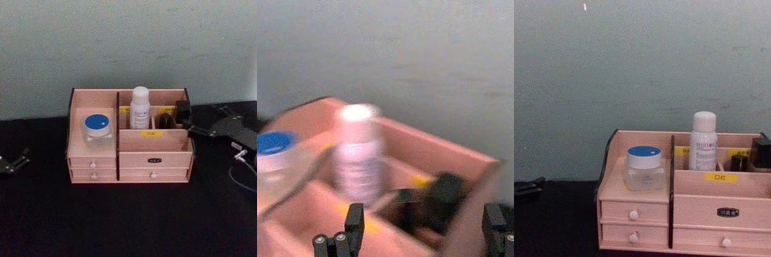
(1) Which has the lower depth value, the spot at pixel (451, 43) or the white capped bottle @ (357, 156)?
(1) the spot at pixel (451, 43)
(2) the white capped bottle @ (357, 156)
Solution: 2
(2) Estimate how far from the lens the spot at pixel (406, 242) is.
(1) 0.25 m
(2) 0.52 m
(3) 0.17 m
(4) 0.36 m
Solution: 1
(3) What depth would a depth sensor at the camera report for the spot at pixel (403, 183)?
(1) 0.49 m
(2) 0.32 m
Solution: 2
